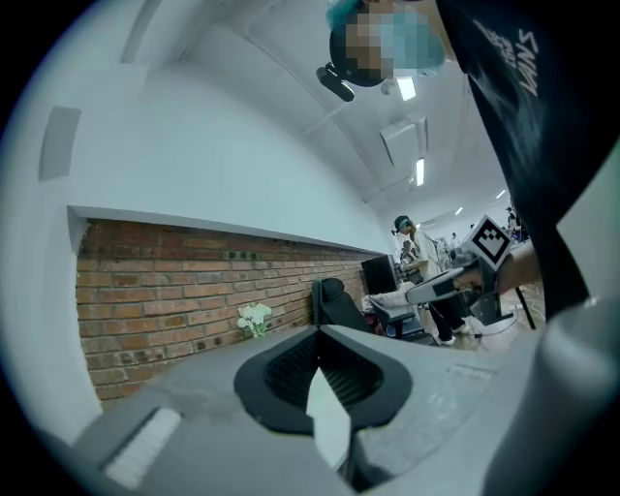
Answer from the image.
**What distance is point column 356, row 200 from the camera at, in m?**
That's 2.648 m.

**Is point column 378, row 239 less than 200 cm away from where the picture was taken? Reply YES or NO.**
NO

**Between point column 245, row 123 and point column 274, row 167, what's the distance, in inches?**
approx 17.8 in

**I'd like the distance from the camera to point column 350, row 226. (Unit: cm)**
187.1 cm, roughly.

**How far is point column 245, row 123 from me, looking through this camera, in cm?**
Point column 245, row 123 sits about 86.3 cm away.

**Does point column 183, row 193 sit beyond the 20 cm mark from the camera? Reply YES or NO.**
YES

